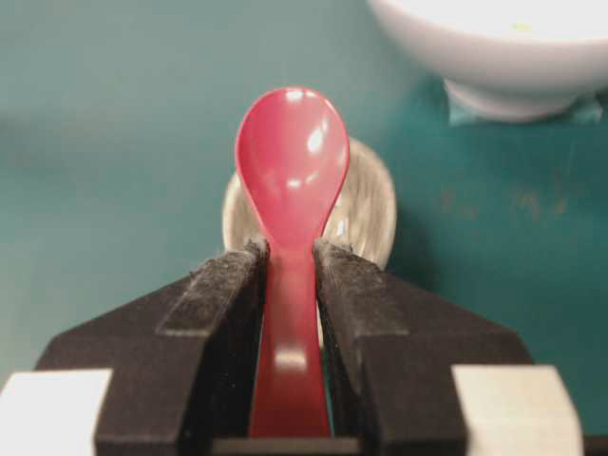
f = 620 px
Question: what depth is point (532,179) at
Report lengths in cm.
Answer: 26.1

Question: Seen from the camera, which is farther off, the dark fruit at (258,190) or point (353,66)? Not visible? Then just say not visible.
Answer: not visible

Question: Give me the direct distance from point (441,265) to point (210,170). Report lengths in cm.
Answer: 11.6

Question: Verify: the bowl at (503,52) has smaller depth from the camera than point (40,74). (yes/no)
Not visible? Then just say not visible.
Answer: Yes

